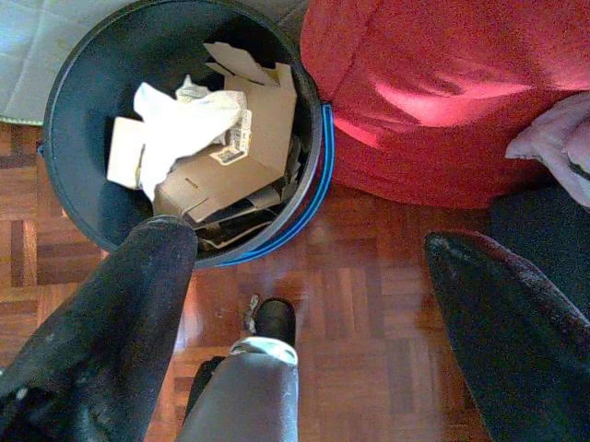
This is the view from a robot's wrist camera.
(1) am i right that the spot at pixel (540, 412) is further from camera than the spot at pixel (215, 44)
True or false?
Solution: False.
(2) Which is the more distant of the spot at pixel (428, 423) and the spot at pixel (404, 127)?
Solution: spot at pixel (428, 423)
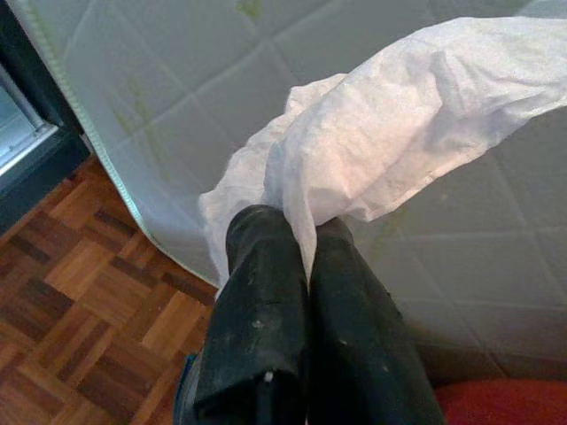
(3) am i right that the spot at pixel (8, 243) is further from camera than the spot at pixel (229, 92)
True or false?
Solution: True.
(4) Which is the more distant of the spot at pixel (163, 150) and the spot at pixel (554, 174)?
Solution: spot at pixel (163, 150)
